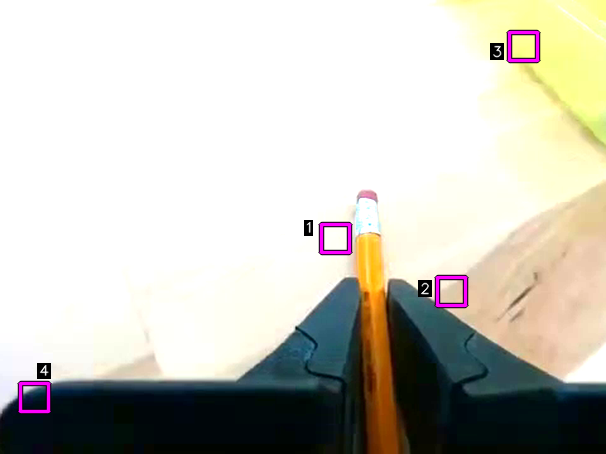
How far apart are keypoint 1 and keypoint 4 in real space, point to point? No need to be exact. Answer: 4 in
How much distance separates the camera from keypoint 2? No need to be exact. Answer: 4 in
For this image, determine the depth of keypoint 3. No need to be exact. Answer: 8 in
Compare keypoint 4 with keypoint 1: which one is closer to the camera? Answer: keypoint 4
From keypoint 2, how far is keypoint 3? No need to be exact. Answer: 7 in
